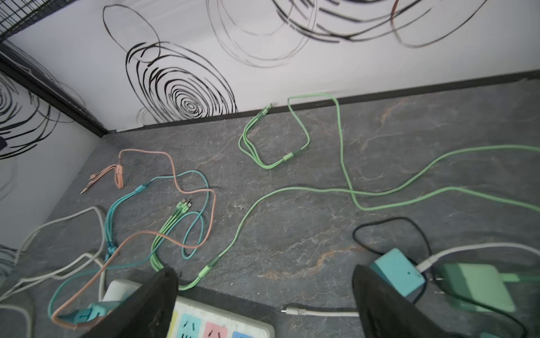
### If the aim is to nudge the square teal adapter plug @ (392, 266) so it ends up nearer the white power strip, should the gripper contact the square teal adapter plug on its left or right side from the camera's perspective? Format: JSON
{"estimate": "right"}

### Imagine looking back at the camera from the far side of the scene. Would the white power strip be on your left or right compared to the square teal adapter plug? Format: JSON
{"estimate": "right"}

